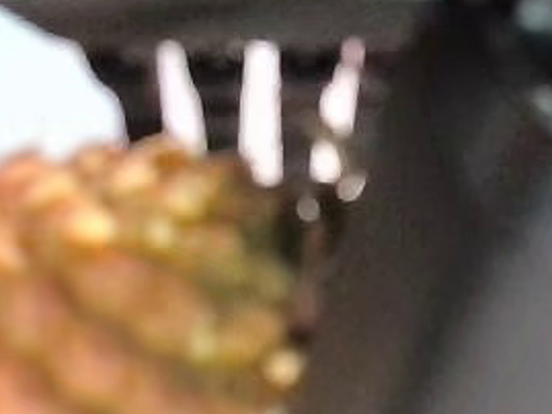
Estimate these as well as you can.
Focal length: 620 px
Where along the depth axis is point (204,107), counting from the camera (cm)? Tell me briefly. Point (204,107) has a depth from the camera of 12.4 cm.
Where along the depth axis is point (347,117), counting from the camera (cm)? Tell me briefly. The camera is separated from point (347,117) by 10.2 cm.
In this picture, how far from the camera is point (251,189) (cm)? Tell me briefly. The camera's distance to point (251,189) comes out to 12.2 cm.
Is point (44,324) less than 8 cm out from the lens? no
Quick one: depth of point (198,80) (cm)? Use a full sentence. From the viewpoint of this photo, point (198,80) is 11.4 cm away.
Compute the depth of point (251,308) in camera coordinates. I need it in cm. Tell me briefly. Point (251,308) has a depth from the camera of 11.3 cm.
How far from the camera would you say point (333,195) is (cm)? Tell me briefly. The depth of point (333,195) is 12.4 cm.
